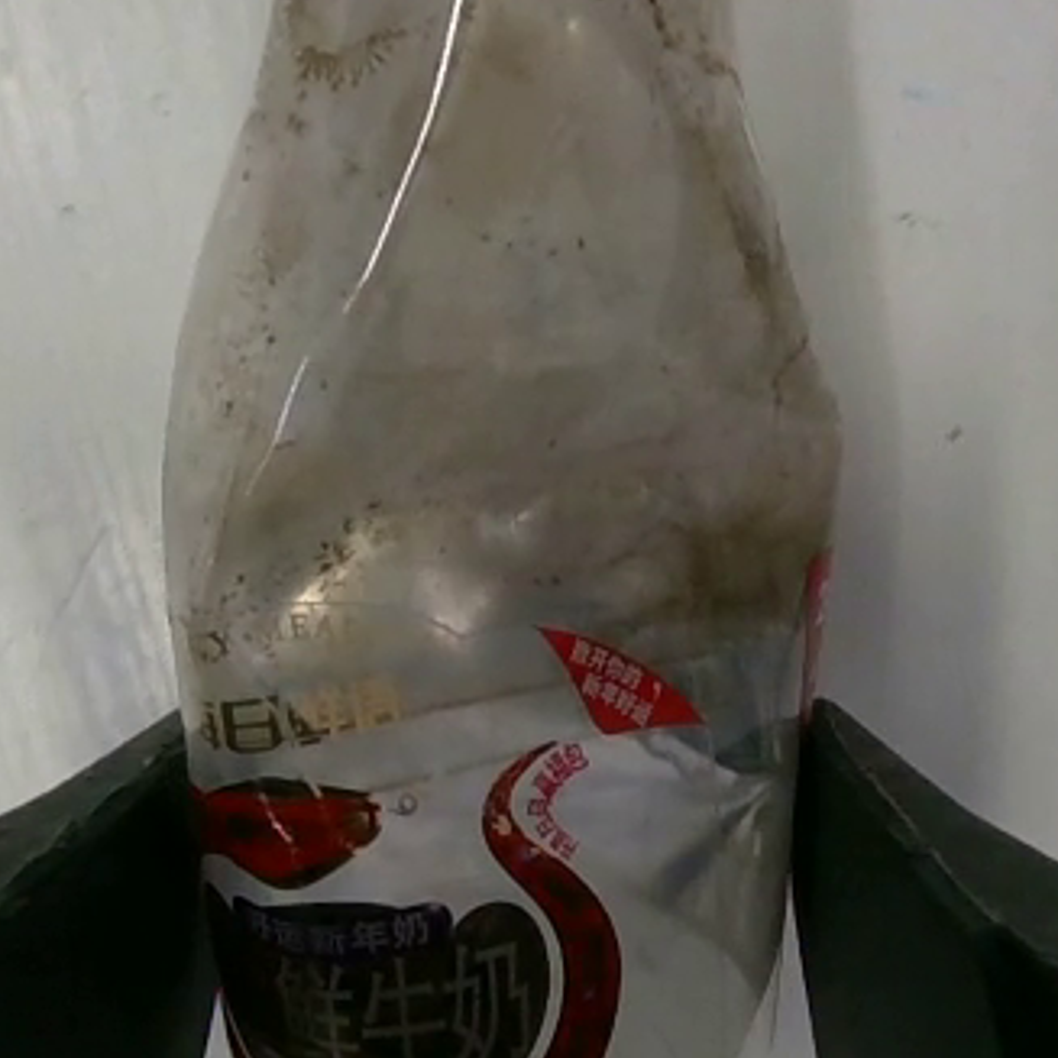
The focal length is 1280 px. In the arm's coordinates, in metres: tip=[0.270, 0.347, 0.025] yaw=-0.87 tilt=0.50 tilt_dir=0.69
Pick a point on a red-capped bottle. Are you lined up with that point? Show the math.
Red-capped bottle: pixel (490, 736)
Spot straight below the gripper: (516, 726)
Gap right in the image ≈ 0.000 m
Gap up in the image ≈ 0.020 m
Image right, in the arm's axes = (cos(yaw), sin(yaw)) = (cos(-0.87), sin(-0.87)) = (0.645, -0.764)
Image up, in the arm's axes = (-sin(yaw), cos(yaw)) = (0.764, 0.645)
Move = gap right · image right + gap up · image up = 0.000 · (0.645, -0.764) + 0.020 · (0.764, 0.645) = (0.015, 0.013) m
New position = tip + move = (0.270, 0.347) + (0.015, 0.013) = (0.285, 0.360) m
Distance to move = √(0.015² + 0.013²) = 0.01985 m
Lined up (within 0.02 m)? 0.01985 < 0.02, so yes
